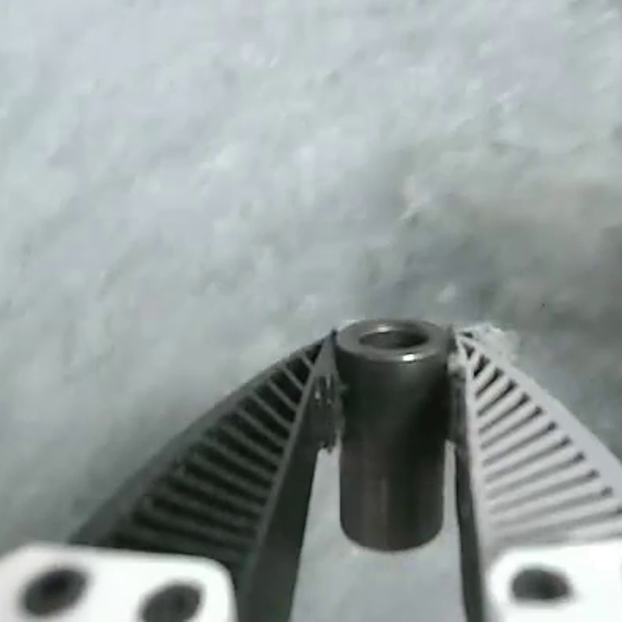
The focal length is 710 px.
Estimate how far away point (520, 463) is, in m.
0.092
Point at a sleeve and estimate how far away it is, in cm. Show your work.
Pixel: (391, 435)
Edge pixels: (392, 320), (392, 550)
Apparent size = 550 − 320 = 230 px
Actual size ≈ 4.1 cm
Depth = focal length × actual size / apparent size = 710 × 4.1 / 230 = 12.7 cm
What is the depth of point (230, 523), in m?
0.085
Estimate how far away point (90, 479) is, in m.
0.200
